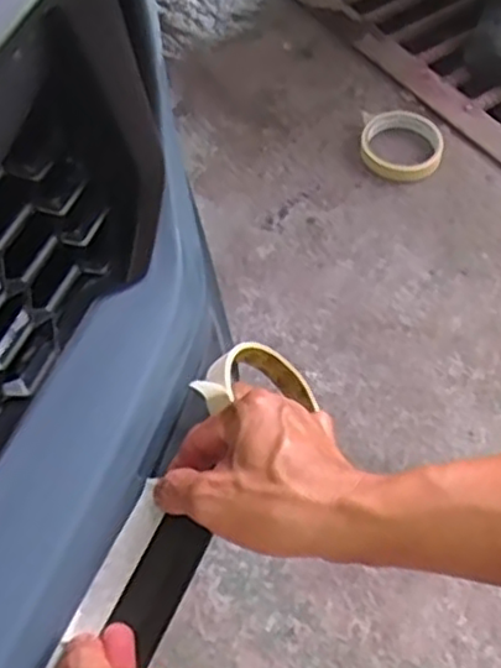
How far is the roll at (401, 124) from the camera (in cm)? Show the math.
Edges: (360, 146), (444, 146)
Actual size ≈ 9.3 cm
Size in pixels = 444 - 360 = 84 px
Focal length ≈ 760 px
Depth = focal length * actual size / size in pixels = 760 * 9.3 / 84 = 84.1 cm
